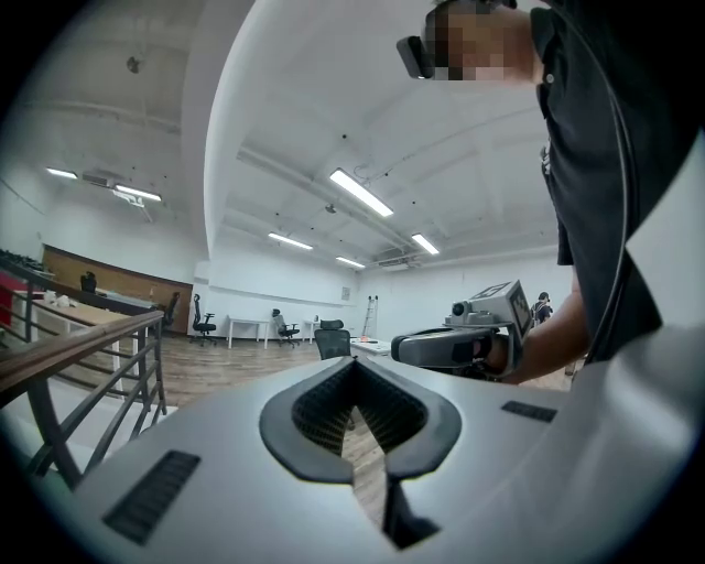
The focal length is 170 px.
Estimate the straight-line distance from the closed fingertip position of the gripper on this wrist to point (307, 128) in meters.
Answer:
2.85

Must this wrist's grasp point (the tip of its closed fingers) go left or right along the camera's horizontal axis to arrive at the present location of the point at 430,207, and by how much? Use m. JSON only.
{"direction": "right", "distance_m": 1.746}

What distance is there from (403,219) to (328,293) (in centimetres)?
374.6

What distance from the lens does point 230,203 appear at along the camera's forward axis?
9.966 feet

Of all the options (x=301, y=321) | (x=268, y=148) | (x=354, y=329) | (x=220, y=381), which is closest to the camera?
(x=220, y=381)

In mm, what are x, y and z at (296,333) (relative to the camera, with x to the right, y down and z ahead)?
(-1686, 1727, 4685)

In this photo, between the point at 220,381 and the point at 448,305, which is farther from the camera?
the point at 448,305

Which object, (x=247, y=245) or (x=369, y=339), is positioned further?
(x=247, y=245)

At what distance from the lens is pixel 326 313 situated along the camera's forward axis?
603.5 cm

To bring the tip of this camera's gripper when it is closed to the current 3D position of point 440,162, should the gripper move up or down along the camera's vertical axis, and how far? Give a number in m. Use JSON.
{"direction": "up", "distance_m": 1.948}

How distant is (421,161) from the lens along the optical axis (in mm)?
2302

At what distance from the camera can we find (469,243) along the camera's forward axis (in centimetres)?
387.7

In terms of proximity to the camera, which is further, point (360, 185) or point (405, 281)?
point (405, 281)

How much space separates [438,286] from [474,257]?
1363mm

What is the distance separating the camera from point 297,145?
2.13 meters

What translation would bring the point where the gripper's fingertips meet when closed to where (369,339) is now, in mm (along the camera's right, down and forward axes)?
(247, 931, 2327)

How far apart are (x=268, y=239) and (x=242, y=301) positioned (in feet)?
6.31

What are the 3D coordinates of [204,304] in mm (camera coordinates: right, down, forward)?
(-3785, 732, 3350)

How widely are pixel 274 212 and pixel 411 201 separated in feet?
10.42

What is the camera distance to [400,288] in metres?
5.63

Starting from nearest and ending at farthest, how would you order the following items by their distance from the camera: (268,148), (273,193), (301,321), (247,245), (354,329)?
1. (268,148)
2. (273,193)
3. (247,245)
4. (301,321)
5. (354,329)

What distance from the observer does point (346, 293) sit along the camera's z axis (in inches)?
255.88

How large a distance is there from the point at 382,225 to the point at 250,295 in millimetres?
4178

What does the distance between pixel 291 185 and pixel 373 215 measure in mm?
1994

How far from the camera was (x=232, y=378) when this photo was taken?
1880mm

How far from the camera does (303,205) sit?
3.45 metres

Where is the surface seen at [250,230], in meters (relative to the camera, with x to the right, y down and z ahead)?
(-2.803, -1.241, 4.033)
